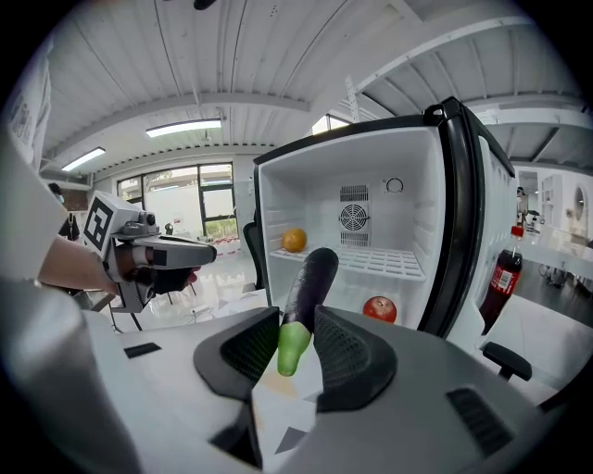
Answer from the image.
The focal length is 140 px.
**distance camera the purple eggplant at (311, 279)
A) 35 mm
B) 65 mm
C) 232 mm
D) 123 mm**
D)

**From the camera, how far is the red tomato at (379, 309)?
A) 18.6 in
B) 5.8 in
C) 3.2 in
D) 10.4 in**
D)

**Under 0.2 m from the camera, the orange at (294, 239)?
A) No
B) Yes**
A)

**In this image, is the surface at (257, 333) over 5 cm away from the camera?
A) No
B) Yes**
B)

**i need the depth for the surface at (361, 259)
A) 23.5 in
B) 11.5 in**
B)

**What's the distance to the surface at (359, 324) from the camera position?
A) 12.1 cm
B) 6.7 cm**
B)

